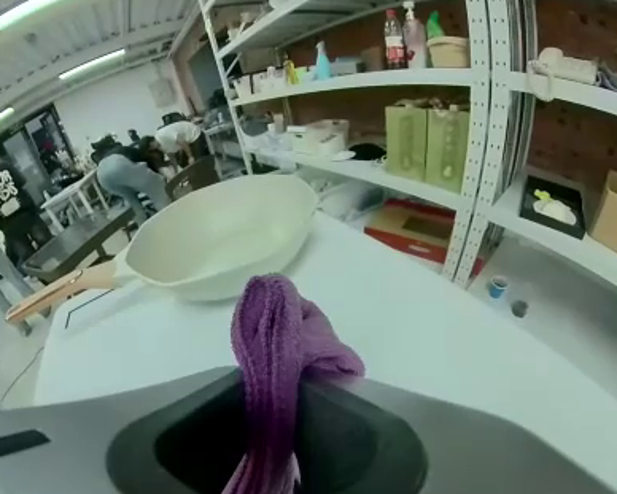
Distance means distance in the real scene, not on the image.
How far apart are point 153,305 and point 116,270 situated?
0.308ft

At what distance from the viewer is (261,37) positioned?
1331 millimetres

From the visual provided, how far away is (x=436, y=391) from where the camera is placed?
0.198 metres

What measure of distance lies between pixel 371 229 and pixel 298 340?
129.3cm

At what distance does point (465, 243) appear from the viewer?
879 mm

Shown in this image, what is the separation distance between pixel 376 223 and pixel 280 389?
4.394 ft

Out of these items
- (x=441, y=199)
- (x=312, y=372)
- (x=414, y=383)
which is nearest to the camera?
(x=312, y=372)

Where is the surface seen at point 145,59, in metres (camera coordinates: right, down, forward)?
(-3.476, -4.299, 3.832)

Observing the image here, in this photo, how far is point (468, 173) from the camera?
0.742 metres

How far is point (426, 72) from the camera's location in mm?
665

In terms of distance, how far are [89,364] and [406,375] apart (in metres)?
0.415

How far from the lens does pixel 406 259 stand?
1.134 ft

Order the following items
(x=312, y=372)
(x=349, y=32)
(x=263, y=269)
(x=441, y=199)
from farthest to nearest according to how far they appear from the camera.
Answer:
(x=349, y=32) > (x=441, y=199) > (x=263, y=269) > (x=312, y=372)

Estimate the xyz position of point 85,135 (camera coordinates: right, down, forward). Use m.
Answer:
(-4.812, -2.538, 3.673)

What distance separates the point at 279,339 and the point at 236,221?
404mm

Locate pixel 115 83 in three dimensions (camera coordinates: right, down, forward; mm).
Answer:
(-4124, -3728, 3690)

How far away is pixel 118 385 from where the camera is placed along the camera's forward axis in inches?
8.71

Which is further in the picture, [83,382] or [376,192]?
[376,192]

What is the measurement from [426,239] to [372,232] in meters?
0.289

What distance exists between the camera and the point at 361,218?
154.7cm

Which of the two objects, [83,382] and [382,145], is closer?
[83,382]

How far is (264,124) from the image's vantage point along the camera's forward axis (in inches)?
69.09
